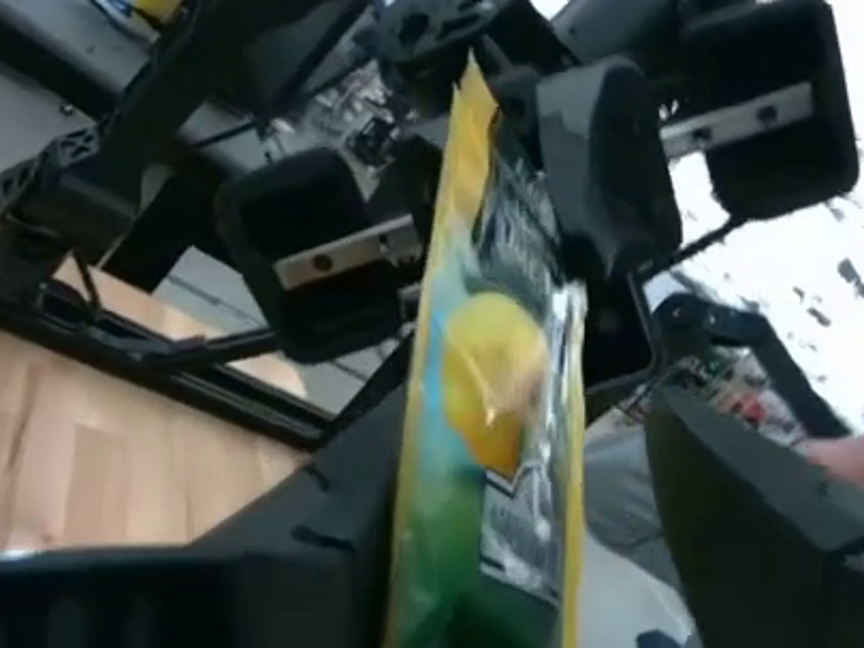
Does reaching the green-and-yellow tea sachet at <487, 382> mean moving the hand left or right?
Easy: left.

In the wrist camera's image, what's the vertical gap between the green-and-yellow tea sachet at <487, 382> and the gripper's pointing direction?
Jog 1.4 cm up.

